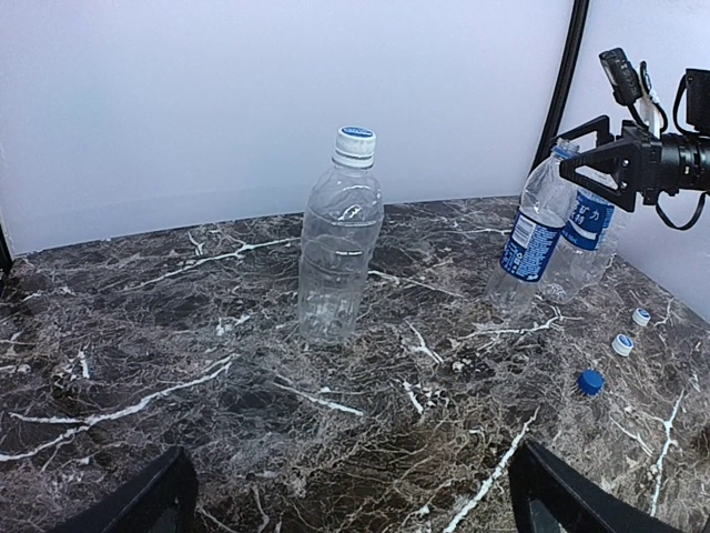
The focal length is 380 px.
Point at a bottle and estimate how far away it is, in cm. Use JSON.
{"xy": [344, 215], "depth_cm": 29.4}
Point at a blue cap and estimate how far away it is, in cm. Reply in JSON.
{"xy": [590, 382], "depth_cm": 35.8}
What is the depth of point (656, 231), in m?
0.676
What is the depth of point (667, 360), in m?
0.417
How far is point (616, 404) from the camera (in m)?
0.344
